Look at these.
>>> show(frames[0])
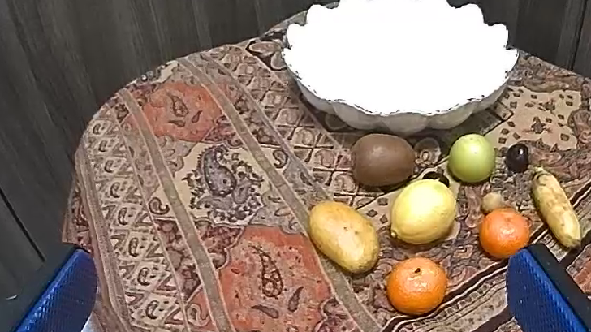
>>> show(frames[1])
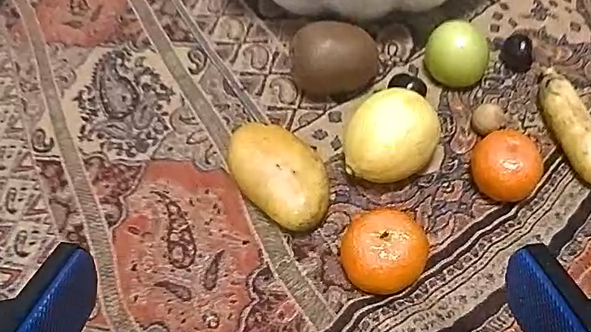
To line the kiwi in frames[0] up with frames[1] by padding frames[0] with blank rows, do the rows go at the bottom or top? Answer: Bottom.
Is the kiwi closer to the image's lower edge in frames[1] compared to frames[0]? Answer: No.
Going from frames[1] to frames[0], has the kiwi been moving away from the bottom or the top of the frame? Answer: The top.
